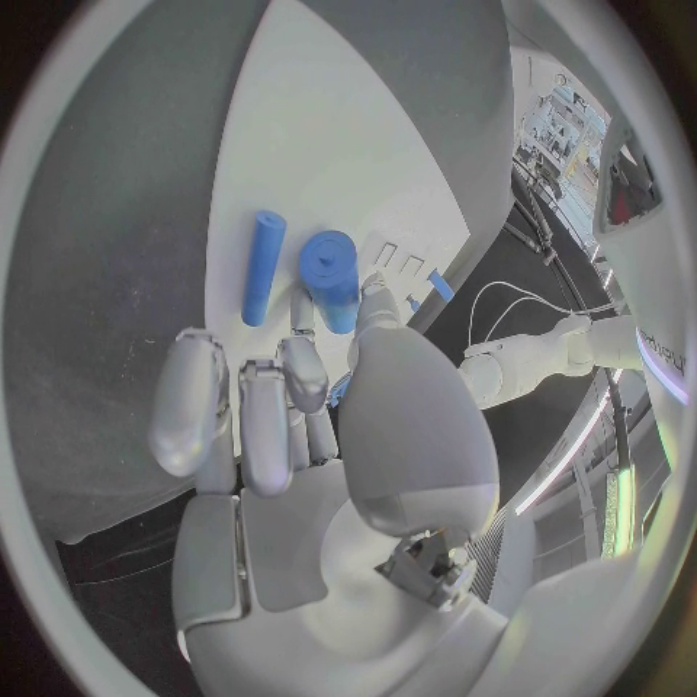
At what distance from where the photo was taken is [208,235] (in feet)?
0.228

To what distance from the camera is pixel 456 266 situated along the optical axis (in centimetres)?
38.4

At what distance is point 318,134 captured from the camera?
67 mm

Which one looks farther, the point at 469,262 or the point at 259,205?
the point at 469,262

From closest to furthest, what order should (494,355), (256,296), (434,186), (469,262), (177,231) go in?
(177,231)
(256,296)
(434,186)
(494,355)
(469,262)

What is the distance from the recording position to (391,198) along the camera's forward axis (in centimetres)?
12.4

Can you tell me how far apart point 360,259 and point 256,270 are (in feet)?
0.296

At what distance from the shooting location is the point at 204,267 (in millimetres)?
81

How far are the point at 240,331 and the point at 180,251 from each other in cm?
6.0

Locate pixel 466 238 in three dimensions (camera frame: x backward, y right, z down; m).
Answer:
(-0.302, 0.236, -0.164)

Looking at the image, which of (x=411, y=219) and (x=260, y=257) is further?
(x=411, y=219)

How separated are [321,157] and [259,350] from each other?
117 millimetres

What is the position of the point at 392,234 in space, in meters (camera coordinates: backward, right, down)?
(-0.154, 0.044, -0.078)

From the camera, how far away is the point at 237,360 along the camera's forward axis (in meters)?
0.137

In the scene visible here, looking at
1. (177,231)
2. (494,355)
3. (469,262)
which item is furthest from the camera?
(469,262)

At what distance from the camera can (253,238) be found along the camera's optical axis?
76 mm

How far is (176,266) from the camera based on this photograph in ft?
0.228

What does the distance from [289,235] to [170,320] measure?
76 mm

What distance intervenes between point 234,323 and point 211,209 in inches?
2.41

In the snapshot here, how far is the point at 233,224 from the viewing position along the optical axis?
0.073 meters

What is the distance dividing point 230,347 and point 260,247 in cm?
7.3

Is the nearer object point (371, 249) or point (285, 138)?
point (285, 138)

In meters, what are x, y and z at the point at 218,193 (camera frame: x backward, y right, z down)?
(-0.061, -0.050, -0.050)
